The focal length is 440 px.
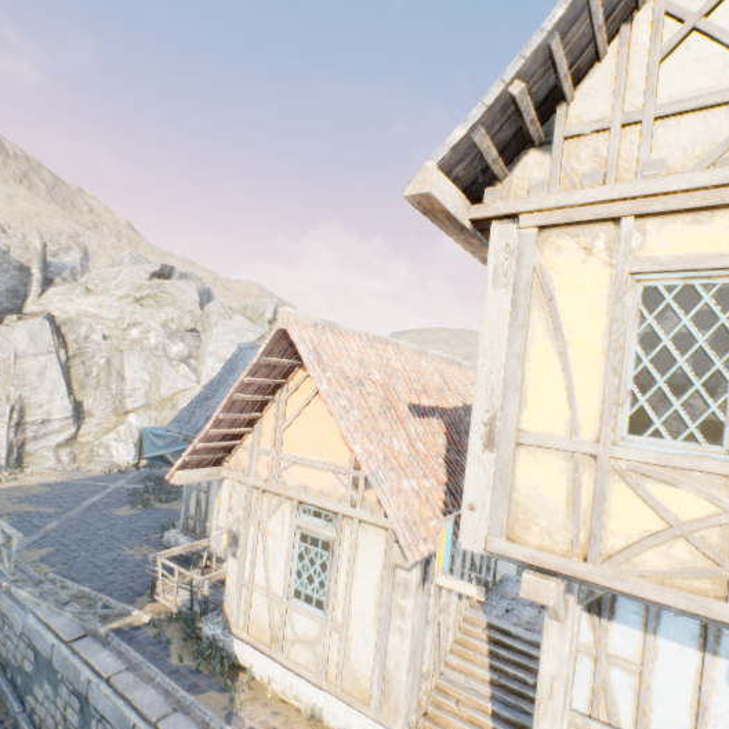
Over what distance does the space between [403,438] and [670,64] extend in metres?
5.27

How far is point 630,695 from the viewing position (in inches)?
191

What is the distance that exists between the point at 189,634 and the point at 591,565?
27.4 feet

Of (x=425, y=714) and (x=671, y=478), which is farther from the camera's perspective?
(x=425, y=714)

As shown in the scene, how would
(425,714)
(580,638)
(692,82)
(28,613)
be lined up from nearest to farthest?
(692,82), (580,638), (425,714), (28,613)

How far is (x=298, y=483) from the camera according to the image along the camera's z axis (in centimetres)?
739

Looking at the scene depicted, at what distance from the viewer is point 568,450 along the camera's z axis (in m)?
3.56

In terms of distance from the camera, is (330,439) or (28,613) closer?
(330,439)

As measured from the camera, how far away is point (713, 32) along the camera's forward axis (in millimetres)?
3319

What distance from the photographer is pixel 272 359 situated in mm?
7084

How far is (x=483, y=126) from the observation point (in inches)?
141

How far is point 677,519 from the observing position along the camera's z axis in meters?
3.12

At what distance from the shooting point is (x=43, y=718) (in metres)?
8.16

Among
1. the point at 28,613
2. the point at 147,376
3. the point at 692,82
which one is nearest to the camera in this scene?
the point at 692,82

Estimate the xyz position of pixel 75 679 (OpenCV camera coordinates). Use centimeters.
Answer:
(-501, 548, 742)

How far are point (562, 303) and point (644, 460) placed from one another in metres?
1.39

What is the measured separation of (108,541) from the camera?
12911 mm

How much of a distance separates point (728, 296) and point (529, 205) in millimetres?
1641

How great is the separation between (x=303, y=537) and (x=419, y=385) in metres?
3.65

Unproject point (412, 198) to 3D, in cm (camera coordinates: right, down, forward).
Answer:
(40, -137, 373)

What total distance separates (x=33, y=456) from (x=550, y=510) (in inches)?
1516

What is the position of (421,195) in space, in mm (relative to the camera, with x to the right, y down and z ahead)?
(469, -1363, 3657)

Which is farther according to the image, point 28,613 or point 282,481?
point 28,613
